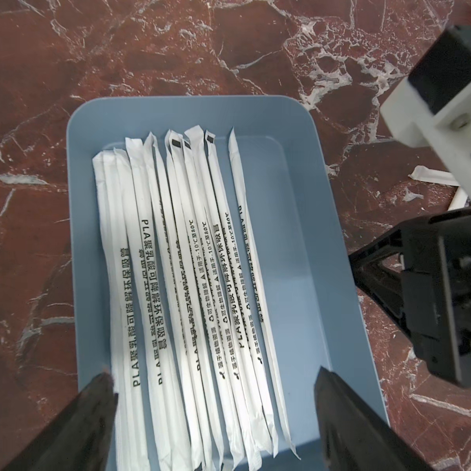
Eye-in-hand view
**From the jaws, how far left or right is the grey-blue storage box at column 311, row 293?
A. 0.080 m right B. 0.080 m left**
A

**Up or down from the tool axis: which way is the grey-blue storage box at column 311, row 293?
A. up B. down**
B

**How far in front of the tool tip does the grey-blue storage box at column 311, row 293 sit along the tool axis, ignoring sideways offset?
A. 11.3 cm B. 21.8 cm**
A

